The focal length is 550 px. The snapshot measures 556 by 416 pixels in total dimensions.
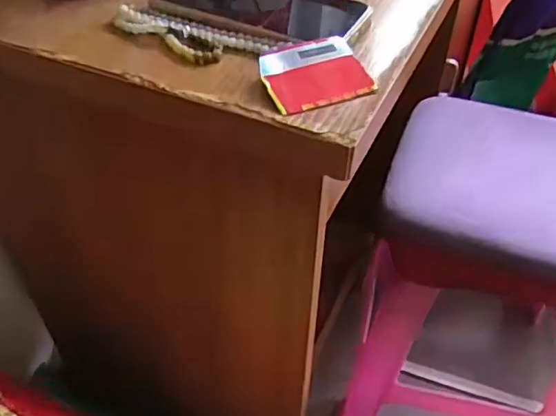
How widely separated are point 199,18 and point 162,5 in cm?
3.7

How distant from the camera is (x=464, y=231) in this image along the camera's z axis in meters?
0.625

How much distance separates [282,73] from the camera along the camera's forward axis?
31.9cm

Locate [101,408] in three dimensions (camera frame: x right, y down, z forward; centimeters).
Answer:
(-27.3, 31.0, 85.0)

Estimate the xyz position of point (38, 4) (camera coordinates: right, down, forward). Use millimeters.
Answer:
(-175, -149, 403)

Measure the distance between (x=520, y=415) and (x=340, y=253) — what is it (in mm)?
362

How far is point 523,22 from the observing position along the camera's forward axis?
34.24 inches

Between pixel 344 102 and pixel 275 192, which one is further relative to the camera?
pixel 275 192

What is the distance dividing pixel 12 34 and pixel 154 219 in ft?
0.651

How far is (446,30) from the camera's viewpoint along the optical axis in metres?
0.846

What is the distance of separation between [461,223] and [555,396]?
0.331m

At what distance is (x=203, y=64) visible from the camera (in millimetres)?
344

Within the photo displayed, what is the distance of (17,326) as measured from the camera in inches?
31.38

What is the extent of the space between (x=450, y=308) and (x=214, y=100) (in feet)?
3.039

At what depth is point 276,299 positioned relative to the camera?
1.622 feet

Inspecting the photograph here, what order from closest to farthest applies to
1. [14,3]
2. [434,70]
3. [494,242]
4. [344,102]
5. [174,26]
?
[344,102] < [174,26] < [14,3] < [494,242] < [434,70]

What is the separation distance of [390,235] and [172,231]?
11.52 inches

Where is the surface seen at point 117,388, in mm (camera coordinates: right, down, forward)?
(-238, 268, 817)

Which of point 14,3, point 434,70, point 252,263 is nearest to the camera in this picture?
point 14,3

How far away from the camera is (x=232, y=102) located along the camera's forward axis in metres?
0.310

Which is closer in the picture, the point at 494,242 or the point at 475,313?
the point at 494,242

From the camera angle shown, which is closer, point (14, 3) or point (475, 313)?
point (14, 3)

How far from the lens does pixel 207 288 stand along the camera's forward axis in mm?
540
